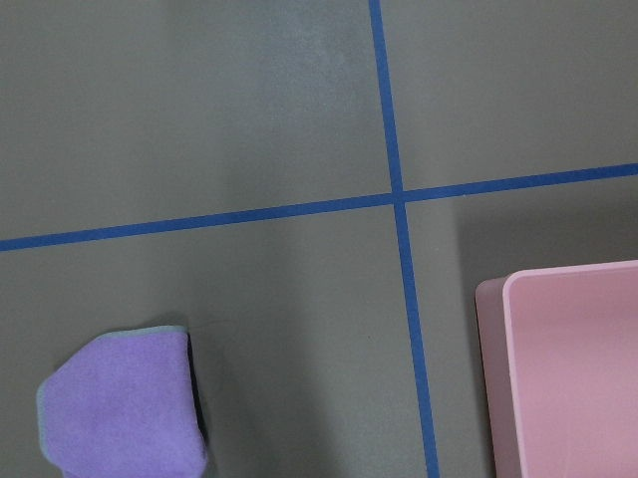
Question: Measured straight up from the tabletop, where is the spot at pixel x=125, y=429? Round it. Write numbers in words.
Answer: Three centimetres.

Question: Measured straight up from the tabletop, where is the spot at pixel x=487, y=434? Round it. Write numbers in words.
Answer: Zero centimetres.

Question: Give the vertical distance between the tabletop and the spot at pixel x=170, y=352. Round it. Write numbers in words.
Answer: Two centimetres.

